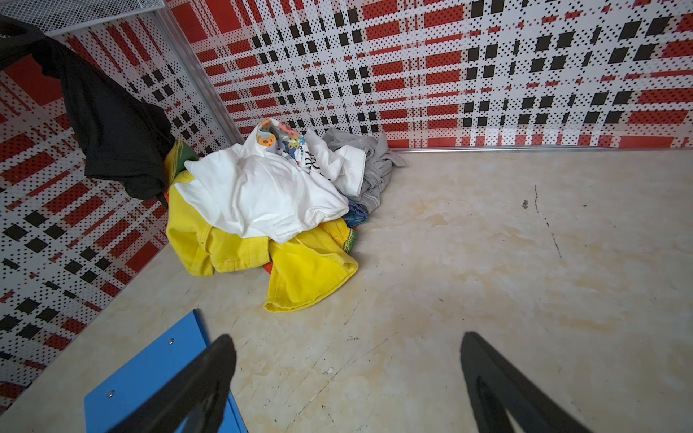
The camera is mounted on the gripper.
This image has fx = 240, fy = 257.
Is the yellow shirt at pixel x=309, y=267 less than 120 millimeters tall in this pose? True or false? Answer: False
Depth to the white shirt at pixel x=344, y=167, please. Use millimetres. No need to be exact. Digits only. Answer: 451
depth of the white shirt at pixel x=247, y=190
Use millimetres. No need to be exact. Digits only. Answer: 367
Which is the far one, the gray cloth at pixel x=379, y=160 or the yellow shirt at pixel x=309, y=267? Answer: gray cloth
